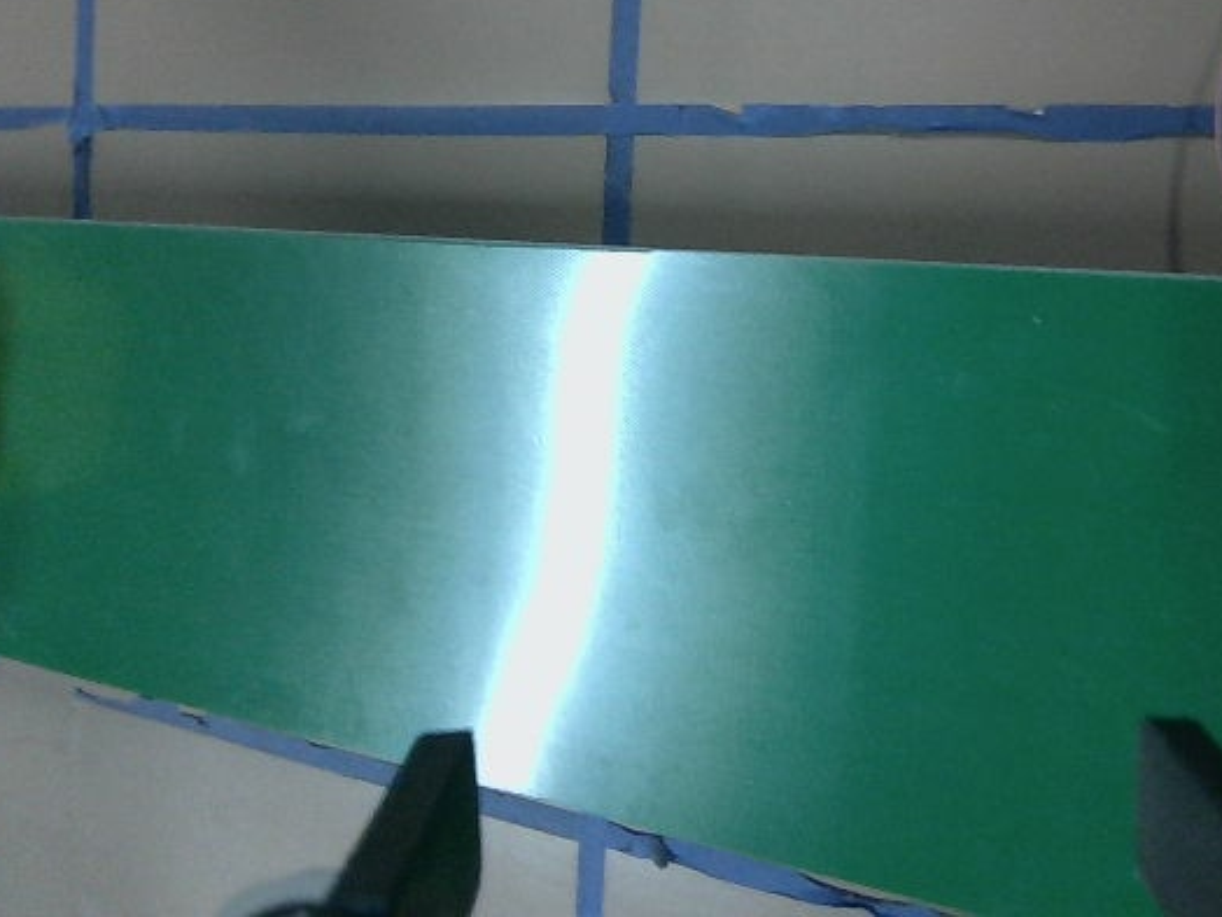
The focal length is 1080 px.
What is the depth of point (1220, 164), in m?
0.284
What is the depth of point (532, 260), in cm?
28.5
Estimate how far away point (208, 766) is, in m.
0.445
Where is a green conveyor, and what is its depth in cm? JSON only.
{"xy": [817, 565], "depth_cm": 25.9}
